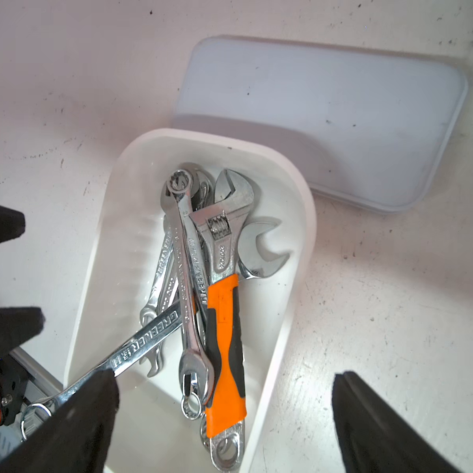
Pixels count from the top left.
Q1. If I wanted my jaws lined up with the flat pale grey-blue case @ (315, 122), how far would I slide sideways? Measure in cm. Number only. Count right as positive.
A1. +5.9

Q2. Give me the side offset to the orange-handled adjustable wrench @ (224, 306), measured from the fingertips. Measure in cm. Number only. Use signs: + is right.
A2. -0.8

Q3. How far forward of the tool tip is the flat pale grey-blue case @ (315, 122), along the tool axis? Measure in cm. Number only.
A3. 14.6

Q4. How far does the hand need to go straight ahead to be even with the orange-handled adjustable wrench @ (224, 306)? Measure in cm. Number only.
A4. 9.6

Q5. Please report the up or down distance, in the wrist camera image, between the gripper's pointing line and the flat pale grey-blue case @ (315, 122). Measure in cm. Number only. Use signs: + is up.
A5. +7.0

